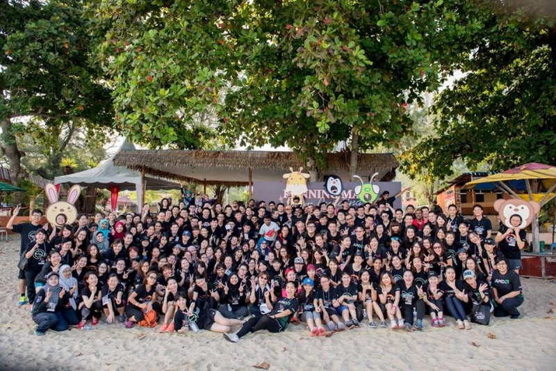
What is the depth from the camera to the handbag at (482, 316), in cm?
612.5
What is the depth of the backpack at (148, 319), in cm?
626.6
